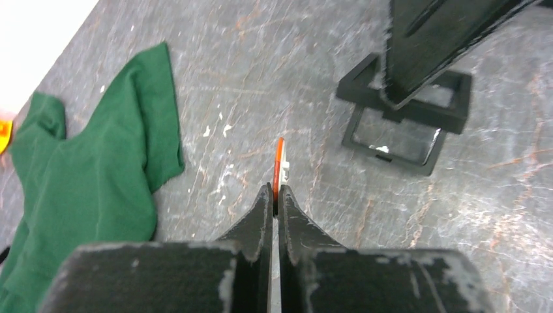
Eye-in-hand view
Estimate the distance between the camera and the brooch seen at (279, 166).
It's about 13.9 cm away.
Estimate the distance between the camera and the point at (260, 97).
It's about 28.8 cm away.
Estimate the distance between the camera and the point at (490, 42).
It's about 22.3 cm away.
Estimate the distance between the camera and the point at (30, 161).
It's about 37.5 cm away.
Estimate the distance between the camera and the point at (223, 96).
It's about 30.6 cm away.
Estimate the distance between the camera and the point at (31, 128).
It's about 39.0 cm away.
